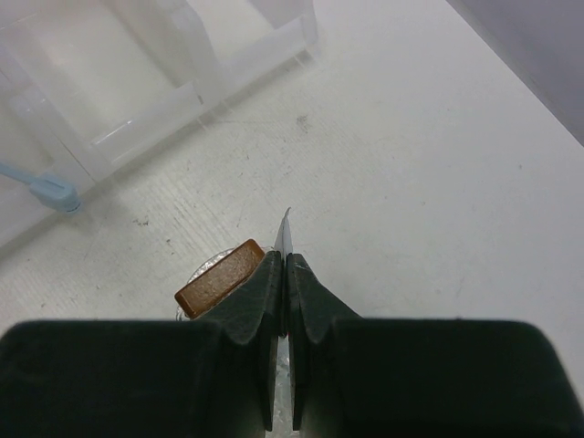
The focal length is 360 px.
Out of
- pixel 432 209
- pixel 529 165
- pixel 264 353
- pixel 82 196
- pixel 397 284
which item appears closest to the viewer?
pixel 264 353

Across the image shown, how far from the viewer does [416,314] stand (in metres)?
0.320

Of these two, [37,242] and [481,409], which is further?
[37,242]

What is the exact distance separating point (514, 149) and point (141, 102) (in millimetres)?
388

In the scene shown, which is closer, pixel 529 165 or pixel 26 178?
pixel 26 178

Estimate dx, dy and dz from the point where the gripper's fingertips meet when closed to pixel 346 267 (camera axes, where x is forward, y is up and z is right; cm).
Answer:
(17.0, -2.6, 5.3)

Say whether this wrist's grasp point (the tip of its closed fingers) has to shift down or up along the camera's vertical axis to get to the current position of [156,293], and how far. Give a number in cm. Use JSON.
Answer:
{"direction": "down", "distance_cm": 4.1}

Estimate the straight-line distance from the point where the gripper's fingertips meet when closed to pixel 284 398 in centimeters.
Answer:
17.7

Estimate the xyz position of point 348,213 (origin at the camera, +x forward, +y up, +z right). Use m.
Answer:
(0.334, 0.004, 0.054)

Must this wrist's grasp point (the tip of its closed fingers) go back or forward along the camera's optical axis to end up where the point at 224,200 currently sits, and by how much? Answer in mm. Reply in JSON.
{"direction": "forward", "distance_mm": 165}

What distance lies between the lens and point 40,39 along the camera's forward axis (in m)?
0.316

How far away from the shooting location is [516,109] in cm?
40.8

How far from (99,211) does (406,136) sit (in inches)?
11.68

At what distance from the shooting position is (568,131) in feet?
1.361

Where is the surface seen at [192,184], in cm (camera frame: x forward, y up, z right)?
(31.2, 2.9, -8.4)

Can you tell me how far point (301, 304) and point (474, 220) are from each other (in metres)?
0.324

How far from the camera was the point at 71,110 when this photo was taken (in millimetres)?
306

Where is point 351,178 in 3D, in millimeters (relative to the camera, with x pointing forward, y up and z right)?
(343, 37, 59)

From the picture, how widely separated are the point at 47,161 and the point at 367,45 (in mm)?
326

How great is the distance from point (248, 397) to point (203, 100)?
0.278 m

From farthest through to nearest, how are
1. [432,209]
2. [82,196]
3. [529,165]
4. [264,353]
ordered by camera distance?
[529,165]
[432,209]
[82,196]
[264,353]

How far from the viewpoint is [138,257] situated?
11.32 inches

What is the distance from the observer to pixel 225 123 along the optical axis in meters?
0.333

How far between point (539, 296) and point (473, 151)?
160 mm

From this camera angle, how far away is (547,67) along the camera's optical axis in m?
0.427

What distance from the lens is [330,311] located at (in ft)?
0.284
